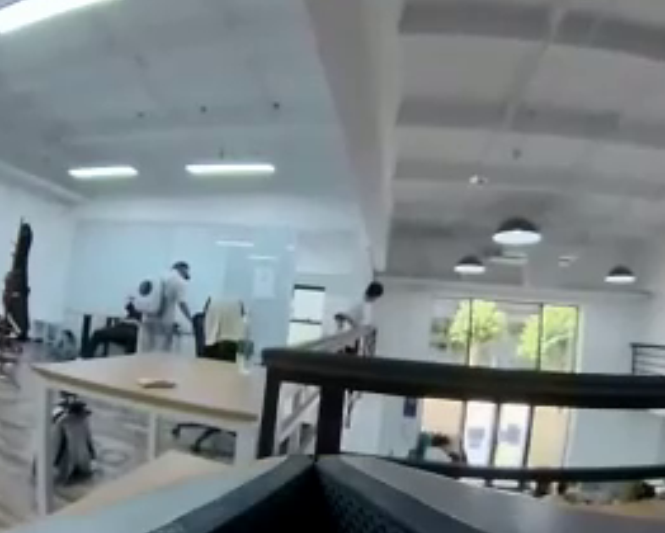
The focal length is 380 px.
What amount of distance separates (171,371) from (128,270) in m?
4.276

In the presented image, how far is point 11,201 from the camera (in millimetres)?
4626

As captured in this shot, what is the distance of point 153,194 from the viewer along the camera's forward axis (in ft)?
18.171

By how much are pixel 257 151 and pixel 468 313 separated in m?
4.038

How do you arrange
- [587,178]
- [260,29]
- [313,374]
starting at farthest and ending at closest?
[587,178]
[260,29]
[313,374]

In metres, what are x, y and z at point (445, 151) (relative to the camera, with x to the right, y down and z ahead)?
(1.571, -1.594, 5.142)

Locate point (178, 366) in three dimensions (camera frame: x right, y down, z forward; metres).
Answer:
(-0.759, 0.502, 1.786)

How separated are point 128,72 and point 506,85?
416.9cm

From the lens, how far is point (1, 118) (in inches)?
160.25

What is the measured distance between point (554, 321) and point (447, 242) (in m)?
2.191

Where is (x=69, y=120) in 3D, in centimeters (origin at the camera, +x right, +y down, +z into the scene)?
(-386.8, -220.0, 477.9)

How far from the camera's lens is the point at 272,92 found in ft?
13.786

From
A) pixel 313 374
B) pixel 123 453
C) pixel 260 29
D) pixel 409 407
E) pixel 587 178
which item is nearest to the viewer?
pixel 313 374

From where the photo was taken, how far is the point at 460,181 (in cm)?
542.2

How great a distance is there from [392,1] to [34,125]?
5.263 metres

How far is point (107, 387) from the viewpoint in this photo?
1.194 metres

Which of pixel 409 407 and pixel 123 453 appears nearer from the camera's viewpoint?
pixel 123 453

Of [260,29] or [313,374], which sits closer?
[313,374]

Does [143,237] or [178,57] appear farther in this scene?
[143,237]

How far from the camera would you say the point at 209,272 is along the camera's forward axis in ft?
17.527

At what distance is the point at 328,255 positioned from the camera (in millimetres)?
5654

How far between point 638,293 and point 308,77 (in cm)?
659.6

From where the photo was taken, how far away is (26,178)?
15.127ft
